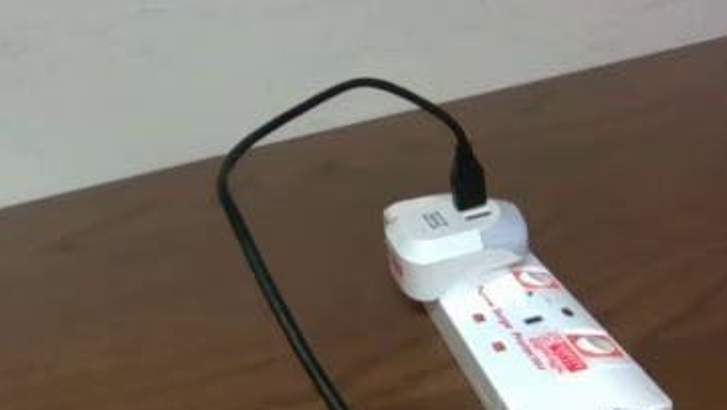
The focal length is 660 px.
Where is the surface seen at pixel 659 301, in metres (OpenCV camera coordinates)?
(0.152, 0.052, 0.371)

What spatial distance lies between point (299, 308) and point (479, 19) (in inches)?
14.02

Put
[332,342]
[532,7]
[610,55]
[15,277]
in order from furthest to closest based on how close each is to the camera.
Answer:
[610,55] → [532,7] → [15,277] → [332,342]

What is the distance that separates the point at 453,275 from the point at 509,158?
20.5cm

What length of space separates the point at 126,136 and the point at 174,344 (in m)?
0.28

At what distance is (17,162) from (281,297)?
0.32 meters

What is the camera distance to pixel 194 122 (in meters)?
0.59

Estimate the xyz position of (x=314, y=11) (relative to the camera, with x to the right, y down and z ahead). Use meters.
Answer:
(-0.045, -0.168, 0.582)

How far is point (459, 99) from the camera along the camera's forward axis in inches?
25.61

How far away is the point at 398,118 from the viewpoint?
2.045 ft

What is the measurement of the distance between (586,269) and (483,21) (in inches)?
12.06

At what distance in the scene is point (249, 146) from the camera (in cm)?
61.5

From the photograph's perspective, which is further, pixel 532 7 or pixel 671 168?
pixel 532 7

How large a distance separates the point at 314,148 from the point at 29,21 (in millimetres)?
265

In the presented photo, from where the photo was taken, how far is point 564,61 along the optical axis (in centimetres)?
67.1

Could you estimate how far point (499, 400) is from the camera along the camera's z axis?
29.1cm

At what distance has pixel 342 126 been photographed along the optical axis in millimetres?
630

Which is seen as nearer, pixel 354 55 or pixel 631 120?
pixel 631 120

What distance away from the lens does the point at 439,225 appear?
0.35 m

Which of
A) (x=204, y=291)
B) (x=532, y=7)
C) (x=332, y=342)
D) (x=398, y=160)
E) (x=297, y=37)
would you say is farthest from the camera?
(x=532, y=7)

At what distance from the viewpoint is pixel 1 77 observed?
0.53 metres

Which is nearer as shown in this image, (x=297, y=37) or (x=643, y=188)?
(x=643, y=188)

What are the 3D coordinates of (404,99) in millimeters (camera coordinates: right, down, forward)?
(36, -99, 645)
